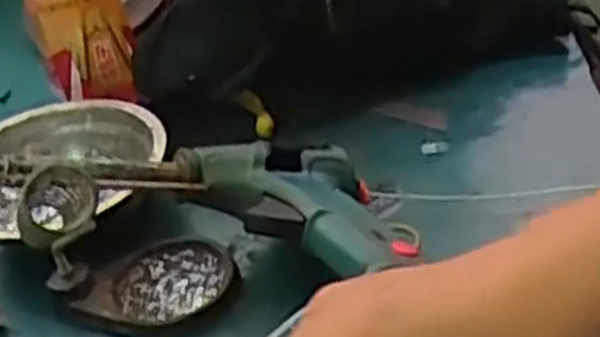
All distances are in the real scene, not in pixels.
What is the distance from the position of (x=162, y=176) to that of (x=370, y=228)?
0.354 feet

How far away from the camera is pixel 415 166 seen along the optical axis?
0.51 meters

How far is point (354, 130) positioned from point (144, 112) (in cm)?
12.5

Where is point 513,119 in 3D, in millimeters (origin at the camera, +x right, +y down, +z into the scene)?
(130, -30, 537)

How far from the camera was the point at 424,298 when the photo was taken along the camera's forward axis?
10.23 inches

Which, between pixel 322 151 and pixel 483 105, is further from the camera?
pixel 483 105

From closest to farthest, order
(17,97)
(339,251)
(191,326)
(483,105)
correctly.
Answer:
(339,251), (191,326), (483,105), (17,97)

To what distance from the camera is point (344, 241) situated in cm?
40.4

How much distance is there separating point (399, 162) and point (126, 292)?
0.552 feet

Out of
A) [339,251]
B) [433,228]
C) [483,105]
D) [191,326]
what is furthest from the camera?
[483,105]

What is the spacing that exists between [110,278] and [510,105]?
25.8 centimetres

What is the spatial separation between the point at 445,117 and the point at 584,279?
0.27 meters

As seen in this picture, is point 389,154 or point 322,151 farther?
point 389,154

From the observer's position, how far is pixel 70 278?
0.46 m

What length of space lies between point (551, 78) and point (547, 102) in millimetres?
27

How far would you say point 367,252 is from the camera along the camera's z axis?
392mm

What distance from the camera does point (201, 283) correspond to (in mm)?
465

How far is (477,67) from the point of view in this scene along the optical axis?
575mm

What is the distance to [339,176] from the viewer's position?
0.47m

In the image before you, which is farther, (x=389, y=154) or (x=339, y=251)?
(x=389, y=154)

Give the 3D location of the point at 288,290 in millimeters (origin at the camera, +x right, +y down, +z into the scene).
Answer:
(-5, 58, 426)

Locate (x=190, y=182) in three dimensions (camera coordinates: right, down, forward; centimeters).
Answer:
(-5.3, 0.7, 44.4)

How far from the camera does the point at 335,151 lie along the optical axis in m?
0.47
